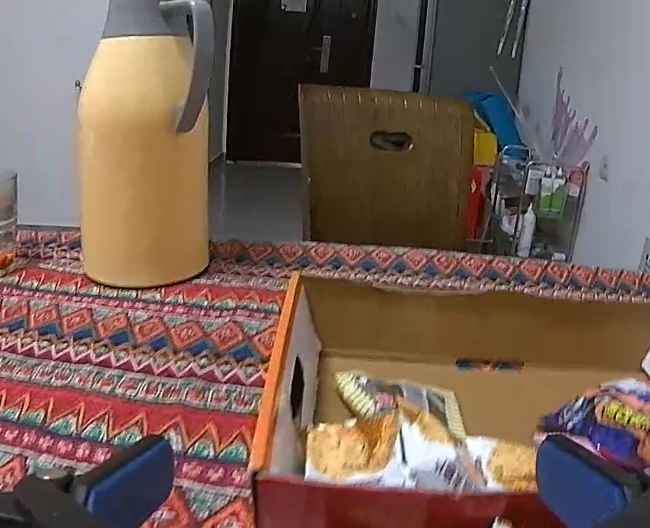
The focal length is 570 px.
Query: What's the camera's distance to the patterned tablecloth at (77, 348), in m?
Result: Roughly 0.436 m.
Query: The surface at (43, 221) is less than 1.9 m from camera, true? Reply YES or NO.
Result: NO
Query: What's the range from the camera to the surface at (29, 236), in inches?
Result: Looks like 26.7 in.
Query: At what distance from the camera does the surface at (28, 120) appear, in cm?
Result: The depth is 259.5 cm.
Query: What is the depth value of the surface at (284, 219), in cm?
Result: I'd estimate 339.9 cm.
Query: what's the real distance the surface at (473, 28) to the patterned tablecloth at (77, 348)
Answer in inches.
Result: approx 114.8 in
